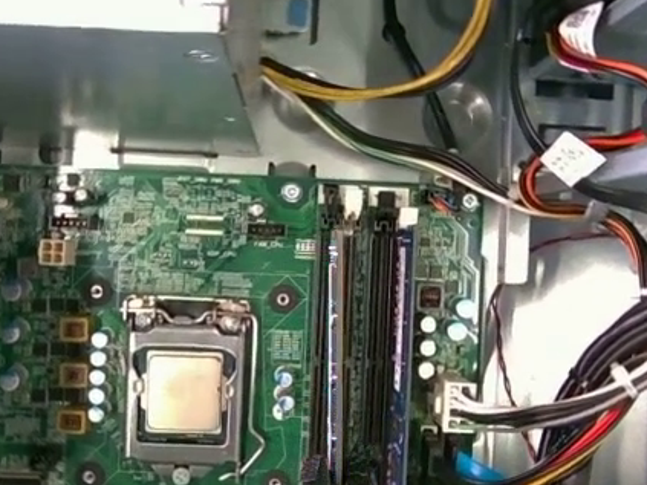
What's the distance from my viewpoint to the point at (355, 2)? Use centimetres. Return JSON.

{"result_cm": 26.0}

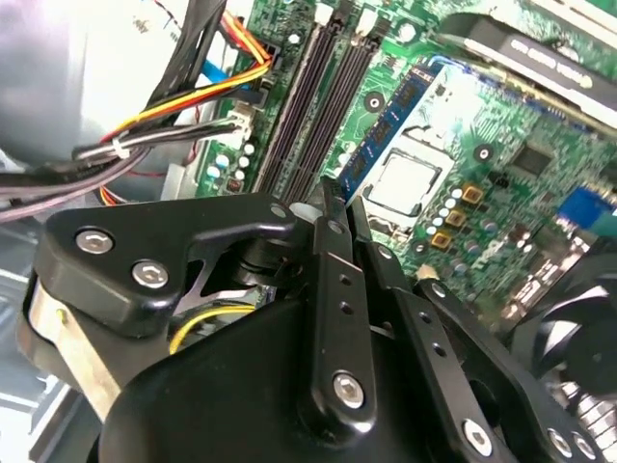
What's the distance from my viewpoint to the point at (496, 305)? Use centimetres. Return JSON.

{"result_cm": 28.3}

